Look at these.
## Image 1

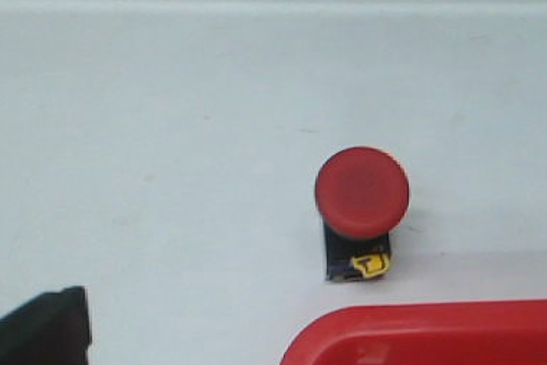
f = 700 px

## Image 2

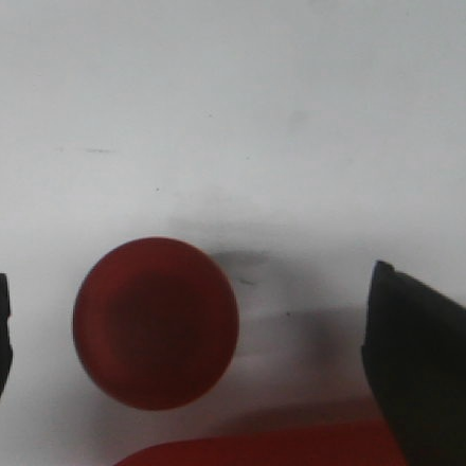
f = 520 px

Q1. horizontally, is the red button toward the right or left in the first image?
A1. Right.

